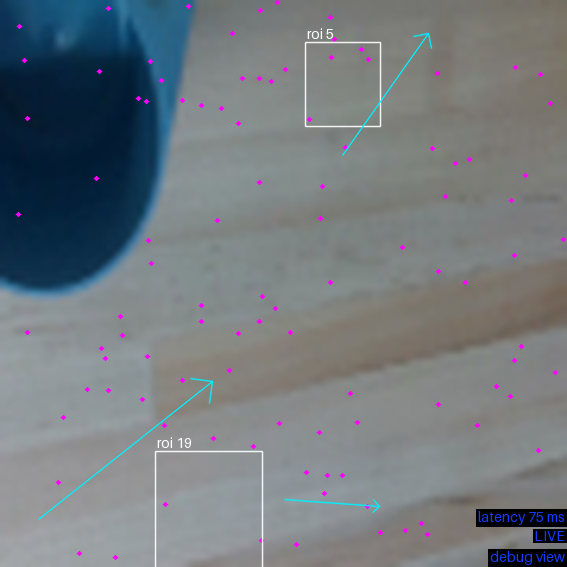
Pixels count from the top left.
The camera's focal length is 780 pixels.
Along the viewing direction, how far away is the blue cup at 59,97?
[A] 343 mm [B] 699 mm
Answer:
A
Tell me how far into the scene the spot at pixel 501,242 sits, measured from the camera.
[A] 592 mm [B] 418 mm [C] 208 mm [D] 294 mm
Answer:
B
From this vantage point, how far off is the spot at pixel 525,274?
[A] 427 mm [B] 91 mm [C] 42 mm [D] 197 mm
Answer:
A
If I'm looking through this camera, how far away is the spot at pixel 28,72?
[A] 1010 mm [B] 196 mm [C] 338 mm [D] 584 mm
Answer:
C
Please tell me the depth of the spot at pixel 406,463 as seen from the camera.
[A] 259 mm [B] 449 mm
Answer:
B
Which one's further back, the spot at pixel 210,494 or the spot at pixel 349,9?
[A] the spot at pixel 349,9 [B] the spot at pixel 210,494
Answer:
B
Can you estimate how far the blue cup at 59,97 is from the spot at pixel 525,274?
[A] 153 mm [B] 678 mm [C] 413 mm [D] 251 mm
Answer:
D
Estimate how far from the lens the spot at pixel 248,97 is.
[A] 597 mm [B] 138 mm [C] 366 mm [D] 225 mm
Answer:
C
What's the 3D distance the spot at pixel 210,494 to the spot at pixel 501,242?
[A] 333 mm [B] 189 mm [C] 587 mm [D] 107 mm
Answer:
B
